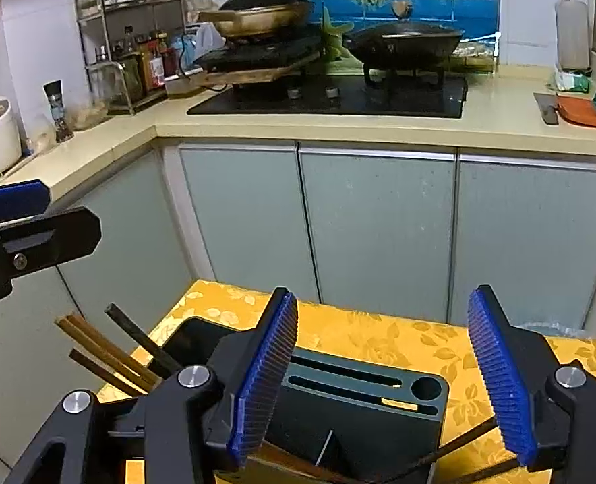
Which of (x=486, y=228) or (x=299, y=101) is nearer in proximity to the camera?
(x=486, y=228)

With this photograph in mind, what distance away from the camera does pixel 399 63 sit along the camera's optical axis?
93.6cm

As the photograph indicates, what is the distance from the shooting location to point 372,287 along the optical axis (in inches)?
43.42

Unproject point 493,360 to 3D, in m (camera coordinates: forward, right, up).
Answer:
(0.089, 0.045, -0.030)

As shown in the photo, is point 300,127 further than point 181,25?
No

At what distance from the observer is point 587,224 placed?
0.760 metres

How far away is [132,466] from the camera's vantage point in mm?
383

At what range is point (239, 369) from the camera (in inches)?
3.41

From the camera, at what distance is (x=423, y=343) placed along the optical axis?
474mm

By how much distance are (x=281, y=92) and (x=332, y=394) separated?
1027 mm

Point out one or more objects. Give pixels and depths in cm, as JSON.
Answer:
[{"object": "stove", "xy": [340, 102], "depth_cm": 99.6}]

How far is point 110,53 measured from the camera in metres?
1.162

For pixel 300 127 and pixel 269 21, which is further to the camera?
pixel 269 21

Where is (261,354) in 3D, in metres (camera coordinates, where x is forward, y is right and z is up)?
(0.092, -0.009, -0.025)

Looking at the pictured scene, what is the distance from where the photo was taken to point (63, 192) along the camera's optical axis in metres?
0.842

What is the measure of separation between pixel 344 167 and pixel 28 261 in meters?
0.852

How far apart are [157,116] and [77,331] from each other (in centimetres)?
106.6

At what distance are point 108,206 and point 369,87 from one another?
76.7 cm
